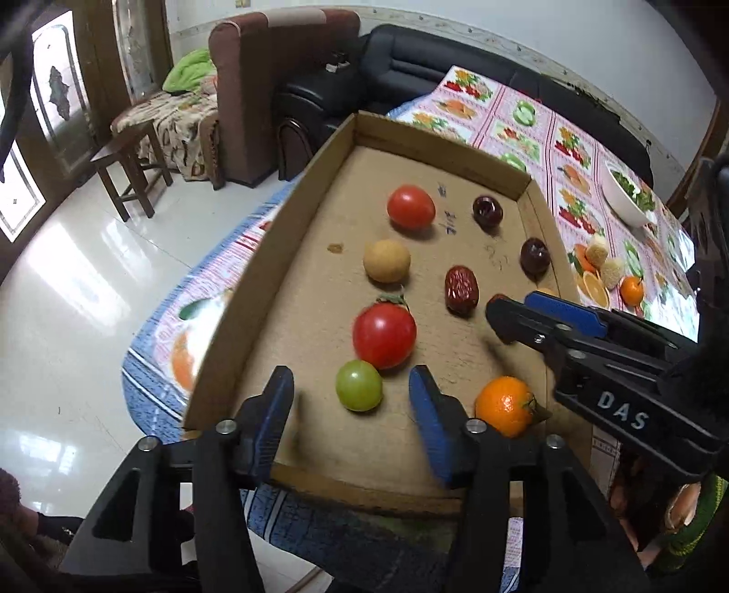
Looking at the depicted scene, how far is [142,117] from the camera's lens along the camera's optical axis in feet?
3.953

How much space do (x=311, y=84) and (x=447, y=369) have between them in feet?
4.462

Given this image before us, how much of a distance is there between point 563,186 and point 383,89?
1.295 meters

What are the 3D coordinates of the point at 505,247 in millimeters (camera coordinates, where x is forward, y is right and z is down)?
(216, 135, -46)

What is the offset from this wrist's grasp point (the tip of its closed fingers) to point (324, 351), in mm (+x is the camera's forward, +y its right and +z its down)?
(21, -14, -7)

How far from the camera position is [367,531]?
0.352 ft

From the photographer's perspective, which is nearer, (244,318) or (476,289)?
(244,318)

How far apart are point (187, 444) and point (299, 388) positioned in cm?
7.5

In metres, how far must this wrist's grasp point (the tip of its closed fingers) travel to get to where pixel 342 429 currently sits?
0.031

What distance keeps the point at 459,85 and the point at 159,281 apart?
1323 millimetres

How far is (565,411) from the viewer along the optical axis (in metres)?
0.131

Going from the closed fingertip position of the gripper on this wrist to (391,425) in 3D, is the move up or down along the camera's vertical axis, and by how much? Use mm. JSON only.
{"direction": "down", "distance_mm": 30}

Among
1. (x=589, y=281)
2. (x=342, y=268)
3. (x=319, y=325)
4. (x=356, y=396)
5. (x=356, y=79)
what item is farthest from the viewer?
(x=356, y=79)

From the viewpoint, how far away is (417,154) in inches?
10.28

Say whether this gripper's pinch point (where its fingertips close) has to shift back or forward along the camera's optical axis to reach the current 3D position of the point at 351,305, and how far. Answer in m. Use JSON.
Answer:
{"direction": "forward", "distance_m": 0.037}

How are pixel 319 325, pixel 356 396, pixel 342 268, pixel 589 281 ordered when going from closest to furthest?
1. pixel 356 396
2. pixel 319 325
3. pixel 342 268
4. pixel 589 281

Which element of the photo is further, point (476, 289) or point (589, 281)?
point (589, 281)

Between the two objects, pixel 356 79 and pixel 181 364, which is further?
pixel 356 79

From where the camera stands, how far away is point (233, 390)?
5.19 inches

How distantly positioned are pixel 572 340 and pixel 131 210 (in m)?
1.971

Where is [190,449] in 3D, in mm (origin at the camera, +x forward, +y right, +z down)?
(67, -49, 46)

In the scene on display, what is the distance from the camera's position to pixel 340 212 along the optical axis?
20.9 cm

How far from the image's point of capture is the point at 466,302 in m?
0.162

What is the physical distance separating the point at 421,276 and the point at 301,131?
49.65 inches

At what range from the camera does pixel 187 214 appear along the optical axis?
1.285 meters

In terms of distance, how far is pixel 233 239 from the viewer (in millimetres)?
196

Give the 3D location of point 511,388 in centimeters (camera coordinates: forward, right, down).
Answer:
(12.3, 8.3, 4.6)
